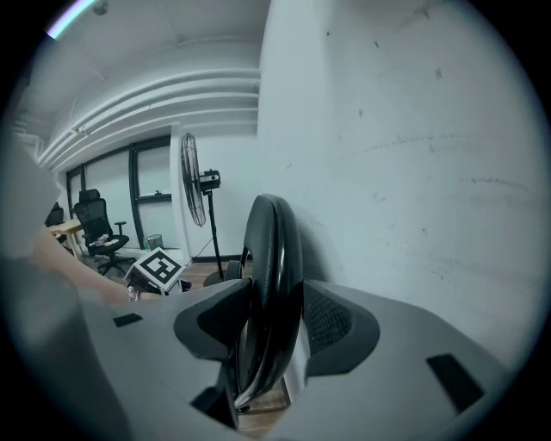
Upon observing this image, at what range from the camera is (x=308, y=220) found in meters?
0.194

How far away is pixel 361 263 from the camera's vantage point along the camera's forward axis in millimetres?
95

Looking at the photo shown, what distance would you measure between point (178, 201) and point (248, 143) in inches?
42.09

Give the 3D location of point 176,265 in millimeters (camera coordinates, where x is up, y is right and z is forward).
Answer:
(-80, -169, 182)

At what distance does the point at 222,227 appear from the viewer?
1.532m

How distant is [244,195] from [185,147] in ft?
2.640

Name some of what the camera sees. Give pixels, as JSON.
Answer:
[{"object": "office chair", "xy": [96, 231]}]

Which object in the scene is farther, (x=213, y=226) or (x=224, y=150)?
(x=224, y=150)

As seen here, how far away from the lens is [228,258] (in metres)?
1.630

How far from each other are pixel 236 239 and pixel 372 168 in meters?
1.654

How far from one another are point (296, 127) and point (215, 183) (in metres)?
0.947

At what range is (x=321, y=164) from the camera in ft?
0.492

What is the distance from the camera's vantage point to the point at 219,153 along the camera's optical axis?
1.348 metres

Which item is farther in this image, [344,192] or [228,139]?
[228,139]

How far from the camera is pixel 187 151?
0.834 m

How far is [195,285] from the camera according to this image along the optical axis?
1163mm

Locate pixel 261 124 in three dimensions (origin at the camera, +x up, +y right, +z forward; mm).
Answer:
(756, -117, 914)
